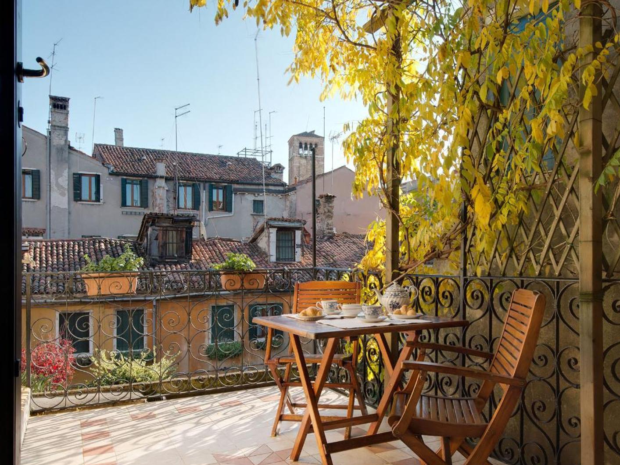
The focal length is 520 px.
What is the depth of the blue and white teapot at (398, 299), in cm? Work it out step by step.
Opposite edges: (381, 305), (414, 286)
Actual size ≈ 22.8 cm
Apparent size = √((414 − 381)² + (305 − 286)²) = 38 px
Distance from the camera = focal length × actual size / apparent size = 520 × 22.8 / 38 = 312.0 cm
